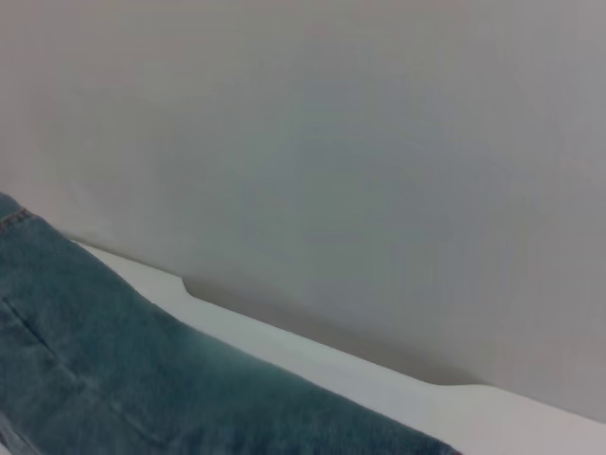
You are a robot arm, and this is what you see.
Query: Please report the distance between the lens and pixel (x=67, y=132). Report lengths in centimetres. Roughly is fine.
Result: 67 cm
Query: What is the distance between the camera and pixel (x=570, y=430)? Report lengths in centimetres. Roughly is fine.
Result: 46 cm
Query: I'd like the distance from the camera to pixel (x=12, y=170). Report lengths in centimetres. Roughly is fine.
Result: 78 cm
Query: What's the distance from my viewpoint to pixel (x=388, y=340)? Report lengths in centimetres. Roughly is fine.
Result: 56 cm
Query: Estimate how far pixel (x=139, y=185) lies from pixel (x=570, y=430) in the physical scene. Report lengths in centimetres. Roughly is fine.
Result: 49 cm
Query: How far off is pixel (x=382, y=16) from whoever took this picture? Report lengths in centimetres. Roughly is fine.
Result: 40 cm
